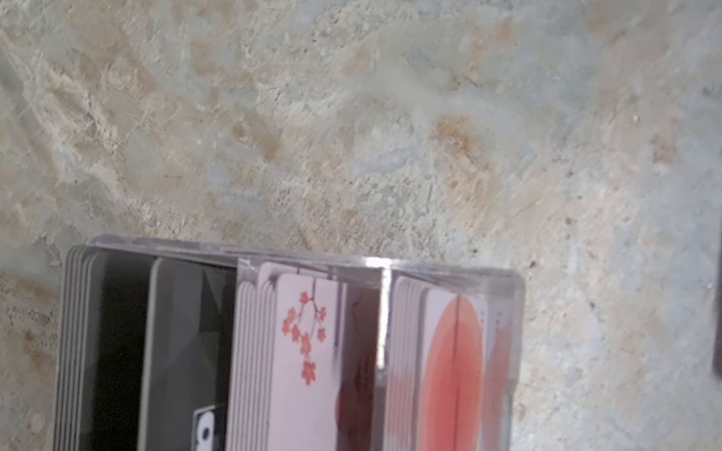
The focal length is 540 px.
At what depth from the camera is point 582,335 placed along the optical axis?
0.196m

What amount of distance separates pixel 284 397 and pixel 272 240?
6.6cm

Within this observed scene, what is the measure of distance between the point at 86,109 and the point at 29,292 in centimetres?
5.9

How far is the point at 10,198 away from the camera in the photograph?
0.496 feet

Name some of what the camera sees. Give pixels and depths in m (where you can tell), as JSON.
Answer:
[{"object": "clear box", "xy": [508, 363]}, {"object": "dark vip card", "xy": [181, 430], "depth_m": 0.095}]

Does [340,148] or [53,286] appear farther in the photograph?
[340,148]

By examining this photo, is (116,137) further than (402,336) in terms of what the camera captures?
Yes

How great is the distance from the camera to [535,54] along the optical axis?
0.203m

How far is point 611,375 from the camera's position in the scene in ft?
0.646

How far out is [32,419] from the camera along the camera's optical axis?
0.145 meters

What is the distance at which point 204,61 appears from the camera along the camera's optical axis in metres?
0.174

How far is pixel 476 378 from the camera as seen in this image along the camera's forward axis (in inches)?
6.66

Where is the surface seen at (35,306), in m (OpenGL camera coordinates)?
(-0.101, -0.023, -0.150)

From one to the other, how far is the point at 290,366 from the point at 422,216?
83 mm

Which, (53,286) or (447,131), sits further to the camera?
(447,131)

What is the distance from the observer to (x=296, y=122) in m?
0.180

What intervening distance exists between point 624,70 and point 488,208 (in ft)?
0.191

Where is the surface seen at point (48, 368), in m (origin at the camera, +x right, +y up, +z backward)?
(-0.097, -0.042, -0.149)
